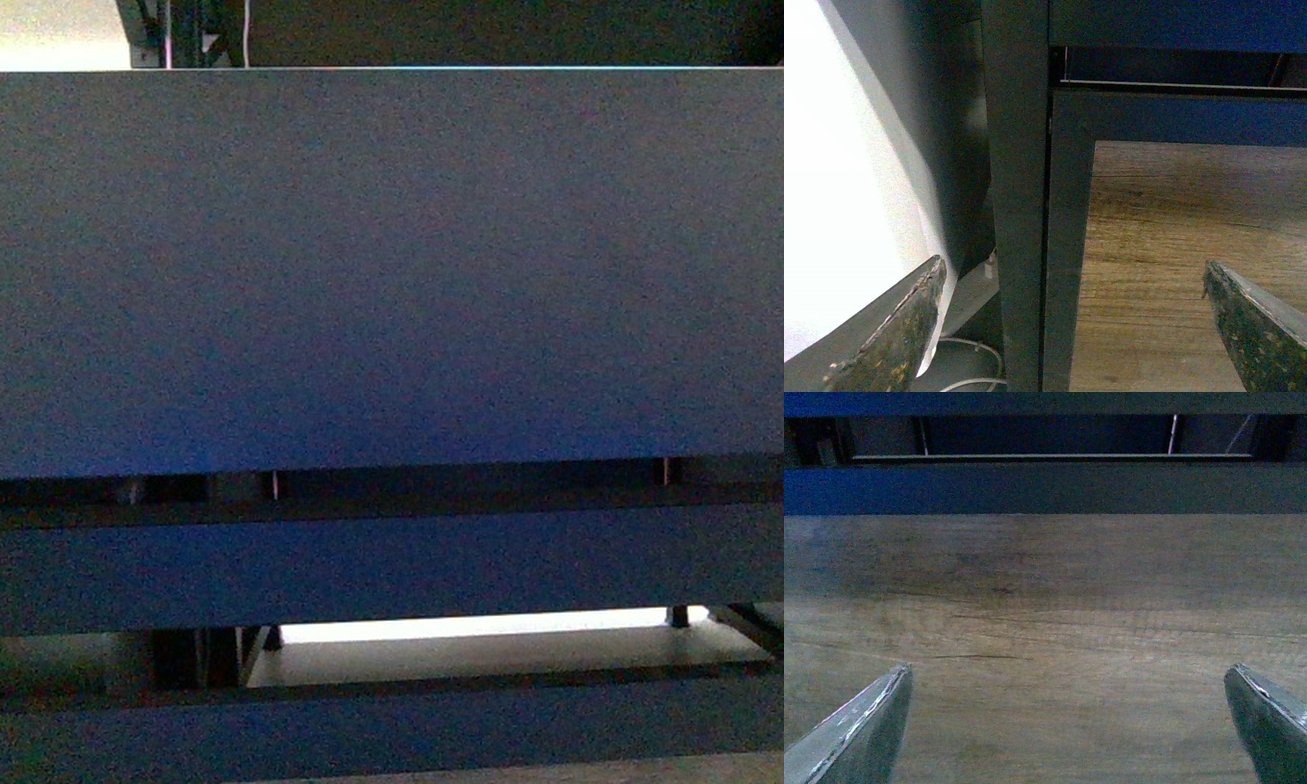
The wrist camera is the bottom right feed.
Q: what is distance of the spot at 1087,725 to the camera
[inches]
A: 12.2in.
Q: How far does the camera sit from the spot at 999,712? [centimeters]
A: 30.1cm.
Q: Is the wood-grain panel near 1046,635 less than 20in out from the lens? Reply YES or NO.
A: YES.
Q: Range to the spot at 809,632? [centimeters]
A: 26.4cm.
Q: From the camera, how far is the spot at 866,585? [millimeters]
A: 248mm.
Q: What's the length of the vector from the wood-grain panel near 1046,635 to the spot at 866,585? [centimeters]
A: 12.5cm.
